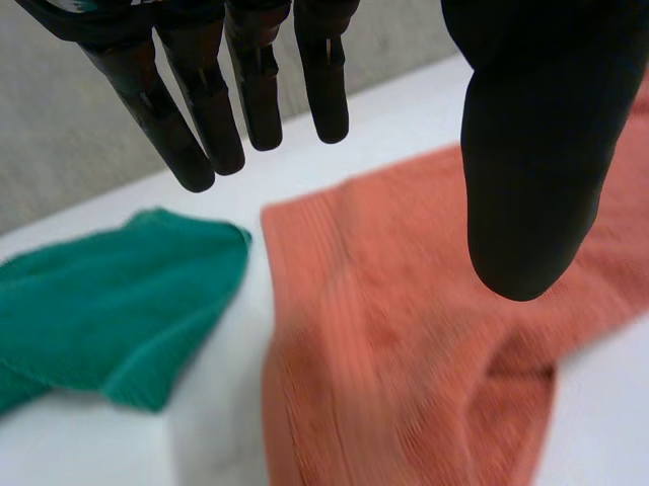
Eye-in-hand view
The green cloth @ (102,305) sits 29 centimetres from the camera.
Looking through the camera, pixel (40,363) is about 26 centimetres away.
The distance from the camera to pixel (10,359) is 25 centimetres.
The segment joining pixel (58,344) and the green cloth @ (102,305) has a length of 4 centimetres.
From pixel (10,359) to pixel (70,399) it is 4 centimetres.
